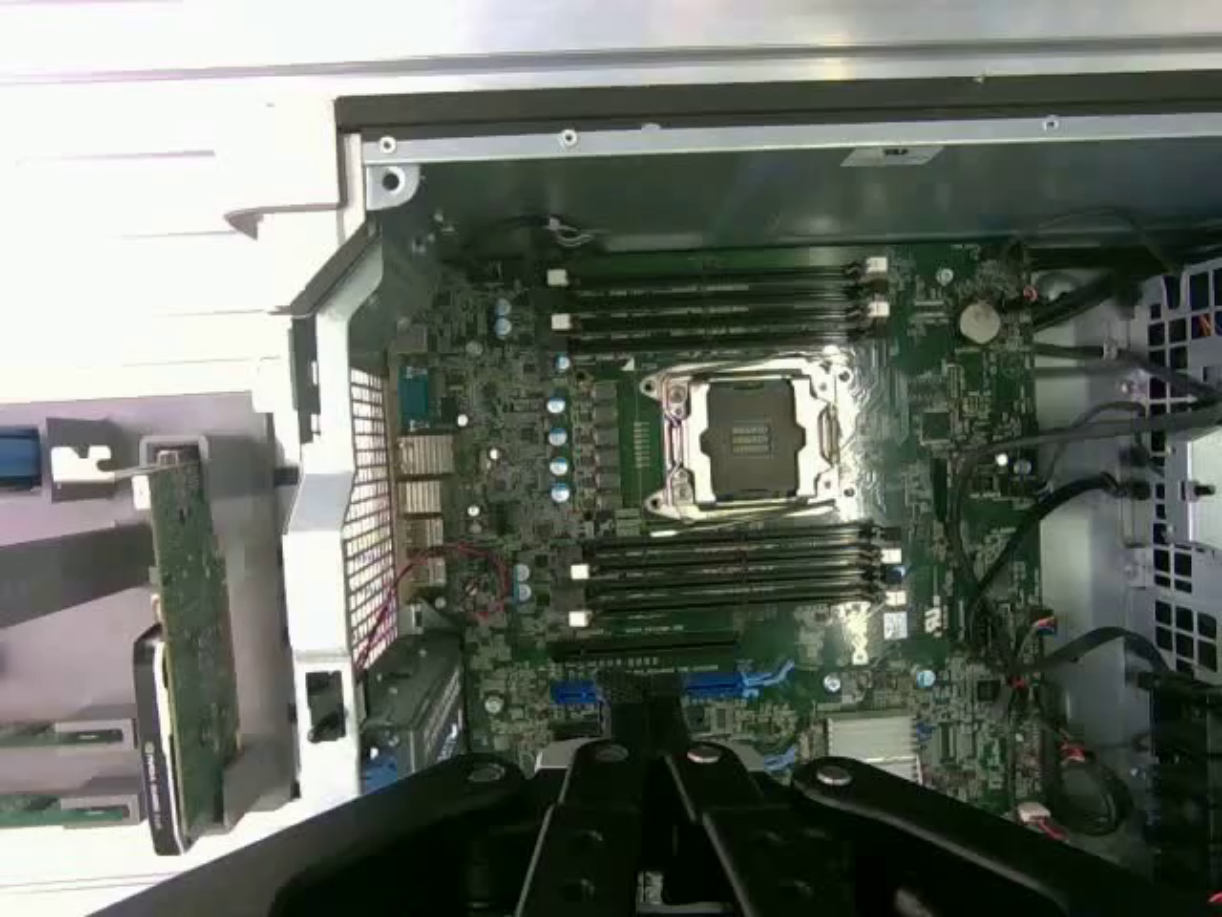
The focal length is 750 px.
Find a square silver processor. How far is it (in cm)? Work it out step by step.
Location: (749, 428)
Opposite edges: (663, 440), (841, 430)
Span in pixels = sqrt((841 - 663)^2 + (440 - 430)^2) = 178 px
Actual span ≈ 8.5 cm
Distance from the camera = focal length * actual span / span in pixels = 750 * 8.5 / 178 = 35.8 cm
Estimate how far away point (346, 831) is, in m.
0.085
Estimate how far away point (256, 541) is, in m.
0.368
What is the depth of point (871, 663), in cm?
36.6
